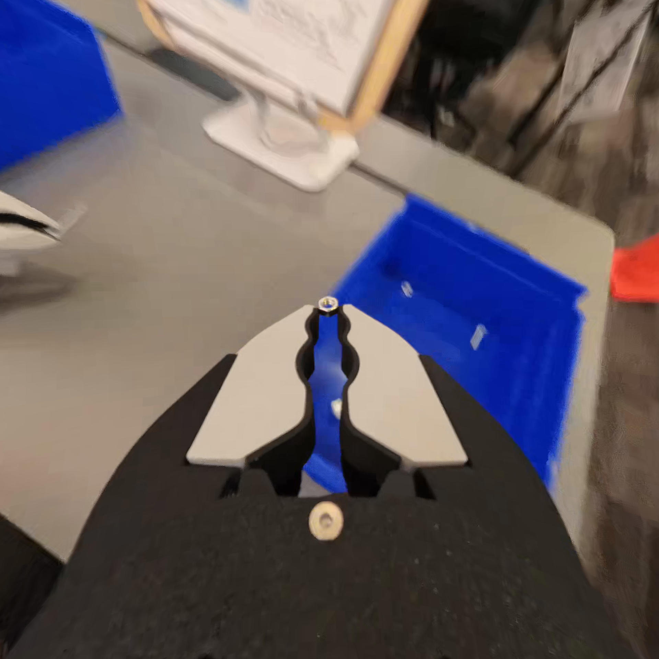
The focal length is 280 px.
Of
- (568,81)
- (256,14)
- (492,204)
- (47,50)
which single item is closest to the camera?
(256,14)

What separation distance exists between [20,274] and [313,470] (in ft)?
1.276

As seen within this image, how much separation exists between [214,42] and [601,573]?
1.631 metres

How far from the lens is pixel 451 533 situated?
4.8 centimetres

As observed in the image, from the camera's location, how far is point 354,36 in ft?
0.910

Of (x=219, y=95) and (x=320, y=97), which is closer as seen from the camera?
(x=320, y=97)

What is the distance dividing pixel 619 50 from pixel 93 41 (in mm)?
1827

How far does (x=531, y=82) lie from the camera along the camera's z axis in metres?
2.324

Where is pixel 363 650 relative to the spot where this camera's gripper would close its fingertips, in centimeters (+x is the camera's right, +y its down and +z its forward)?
(0.5, 5.2, -10.7)

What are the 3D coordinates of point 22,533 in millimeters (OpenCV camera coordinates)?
(-298, 198, 268)

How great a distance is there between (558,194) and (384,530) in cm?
235.6

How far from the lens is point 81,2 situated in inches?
22.33

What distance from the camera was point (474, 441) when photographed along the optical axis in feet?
0.221

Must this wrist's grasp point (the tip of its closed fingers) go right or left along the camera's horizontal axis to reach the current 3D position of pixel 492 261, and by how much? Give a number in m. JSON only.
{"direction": "right", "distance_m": 0.186}

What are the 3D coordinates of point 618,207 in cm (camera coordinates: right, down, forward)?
(182.3, -76.7, 174.3)

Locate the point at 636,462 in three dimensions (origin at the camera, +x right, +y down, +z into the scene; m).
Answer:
(1.182, 0.511, 1.065)

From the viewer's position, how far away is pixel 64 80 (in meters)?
0.363

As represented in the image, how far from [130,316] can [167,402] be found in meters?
0.111

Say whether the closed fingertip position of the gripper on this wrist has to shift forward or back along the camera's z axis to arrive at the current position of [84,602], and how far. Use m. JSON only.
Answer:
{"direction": "back", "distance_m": 0.101}

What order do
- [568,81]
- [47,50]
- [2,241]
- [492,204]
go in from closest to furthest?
1. [2,241]
2. [47,50]
3. [492,204]
4. [568,81]

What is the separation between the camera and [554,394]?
238 mm

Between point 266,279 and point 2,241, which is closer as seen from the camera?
point 2,241

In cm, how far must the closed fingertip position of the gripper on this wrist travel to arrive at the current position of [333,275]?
23.8

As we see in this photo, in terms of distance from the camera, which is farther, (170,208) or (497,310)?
(170,208)

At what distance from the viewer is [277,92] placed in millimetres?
307

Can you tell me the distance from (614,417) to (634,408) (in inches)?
4.94

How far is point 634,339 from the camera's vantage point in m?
1.310
